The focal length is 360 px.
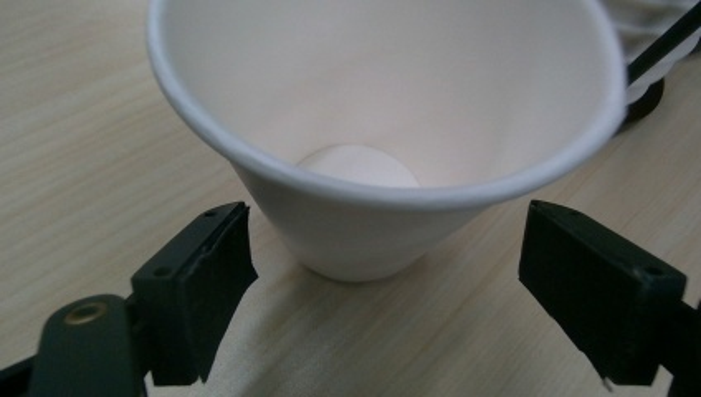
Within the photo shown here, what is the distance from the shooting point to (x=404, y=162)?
0.424 feet

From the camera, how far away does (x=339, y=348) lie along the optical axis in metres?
0.13

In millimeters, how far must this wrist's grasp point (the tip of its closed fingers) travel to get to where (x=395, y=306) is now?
39

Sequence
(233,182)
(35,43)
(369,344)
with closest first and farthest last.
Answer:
(369,344) < (233,182) < (35,43)

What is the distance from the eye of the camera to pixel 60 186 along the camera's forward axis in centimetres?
14.1

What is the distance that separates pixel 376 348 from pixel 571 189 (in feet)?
0.38

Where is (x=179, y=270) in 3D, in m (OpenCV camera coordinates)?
(-0.030, 0.012, 0.062)

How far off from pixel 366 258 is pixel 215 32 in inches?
2.46

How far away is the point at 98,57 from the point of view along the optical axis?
0.571 ft

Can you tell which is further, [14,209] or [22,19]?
[22,19]

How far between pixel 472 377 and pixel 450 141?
3.29 inches

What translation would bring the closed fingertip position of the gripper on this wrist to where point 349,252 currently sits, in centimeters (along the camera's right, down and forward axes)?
(-1.0, 0.6, -2.6)

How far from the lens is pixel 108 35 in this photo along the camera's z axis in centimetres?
18.2

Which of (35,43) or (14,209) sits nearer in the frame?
(14,209)

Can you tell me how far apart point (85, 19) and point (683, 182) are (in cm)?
31.3

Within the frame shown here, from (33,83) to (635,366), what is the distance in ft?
0.76

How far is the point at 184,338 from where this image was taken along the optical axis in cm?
6.1

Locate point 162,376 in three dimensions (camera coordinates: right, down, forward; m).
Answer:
(-0.033, 0.031, 0.063)

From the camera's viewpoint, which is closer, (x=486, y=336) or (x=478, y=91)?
(x=478, y=91)

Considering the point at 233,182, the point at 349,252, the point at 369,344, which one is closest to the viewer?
the point at 349,252

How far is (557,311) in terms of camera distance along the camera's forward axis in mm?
75

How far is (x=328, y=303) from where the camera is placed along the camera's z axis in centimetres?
13.2

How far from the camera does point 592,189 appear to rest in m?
0.17

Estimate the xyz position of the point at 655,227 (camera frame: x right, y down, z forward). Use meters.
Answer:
(0.138, 0.013, 0.161)

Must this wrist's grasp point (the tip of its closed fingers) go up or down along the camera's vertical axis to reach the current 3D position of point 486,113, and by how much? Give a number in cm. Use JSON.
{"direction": "up", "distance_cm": 2.9}

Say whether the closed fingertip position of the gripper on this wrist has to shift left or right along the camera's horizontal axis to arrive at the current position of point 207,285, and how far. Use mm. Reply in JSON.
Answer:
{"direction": "left", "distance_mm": 37}

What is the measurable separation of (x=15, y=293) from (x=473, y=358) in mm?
162
